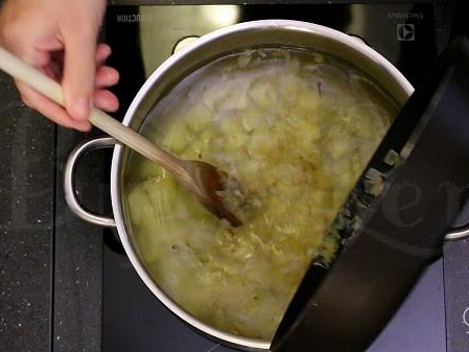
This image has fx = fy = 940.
Q: Camera distance of the pot side handle seen at (71, 185)?
A: 76.3 centimeters
Q: Is the surface at (434, 214) or is the surface at (308, 190) the farther one from the camera?
A: The surface at (308, 190)
Q: What depth would a depth sensor at the camera report for the surface at (178, 122)?
A: 84.8 centimeters
Q: How far are the pot side handle seen at (71, 185) and the surface at (173, 65) from each other?
A: 13.5 centimeters
Q: How far is the surface at (173, 65) from me, looking through this camera?
A: 80.4 centimeters
Q: Estimate the real-world distance between the surface at (308, 190) and the surface at (178, 122).
A: 13.4 centimeters
